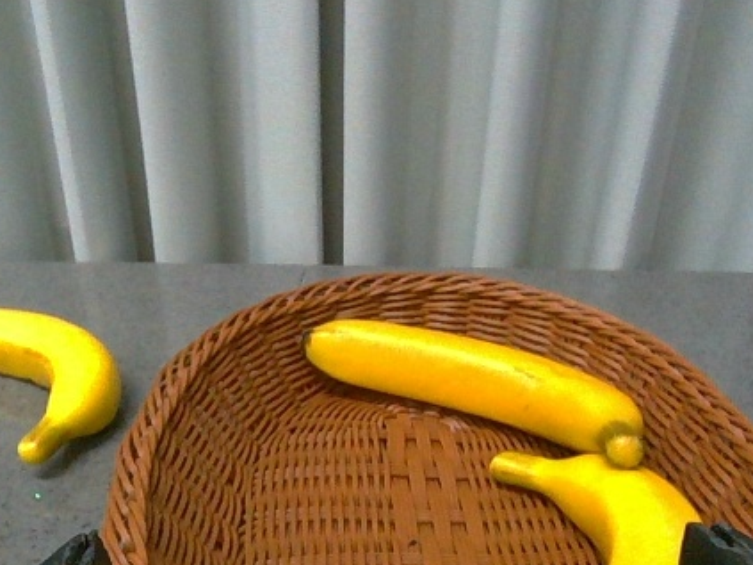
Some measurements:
Looking at the picture, what's the actual width of the yellow banana seen at 518,387? In mm, please. Just the number. Answer: 38
The yellow banana seen at 518,387: how long? In mm, please. Just the number. Answer: 176
From where this photo was taken, how far away is the yellow banana seen at 518,387? In mm, please. Just the number. Answer: 355
